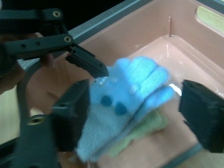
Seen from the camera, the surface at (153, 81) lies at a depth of 16.0 centimetres.
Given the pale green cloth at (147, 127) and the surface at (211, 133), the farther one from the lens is the pale green cloth at (147, 127).
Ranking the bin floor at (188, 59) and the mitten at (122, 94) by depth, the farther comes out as the bin floor.
